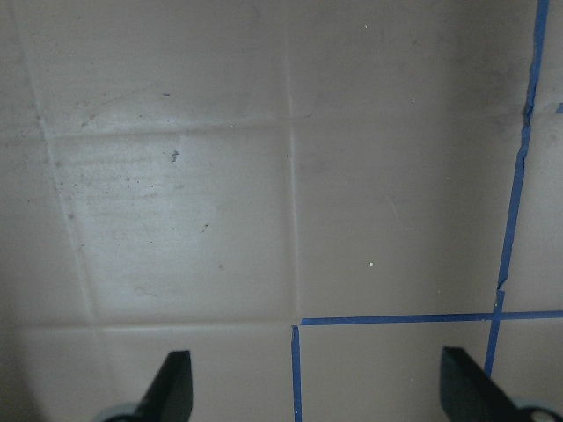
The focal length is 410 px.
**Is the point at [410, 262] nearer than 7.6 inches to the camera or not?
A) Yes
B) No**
B) No

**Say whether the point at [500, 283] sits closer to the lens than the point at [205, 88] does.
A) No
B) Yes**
A) No

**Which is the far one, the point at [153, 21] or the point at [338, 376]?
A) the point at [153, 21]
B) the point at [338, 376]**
B) the point at [338, 376]

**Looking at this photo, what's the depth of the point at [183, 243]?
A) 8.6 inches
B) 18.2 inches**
B) 18.2 inches

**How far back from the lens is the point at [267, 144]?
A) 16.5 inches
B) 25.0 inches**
A) 16.5 inches

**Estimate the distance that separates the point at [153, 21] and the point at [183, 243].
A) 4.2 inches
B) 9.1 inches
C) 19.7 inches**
B) 9.1 inches

